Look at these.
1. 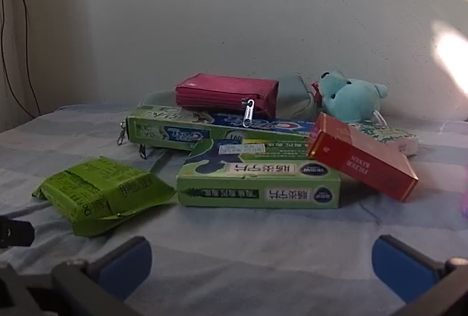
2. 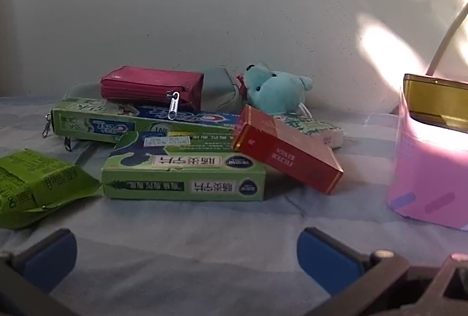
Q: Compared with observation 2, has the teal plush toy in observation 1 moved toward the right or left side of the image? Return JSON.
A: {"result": "right"}
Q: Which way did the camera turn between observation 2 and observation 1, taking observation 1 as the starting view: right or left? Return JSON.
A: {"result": "right"}
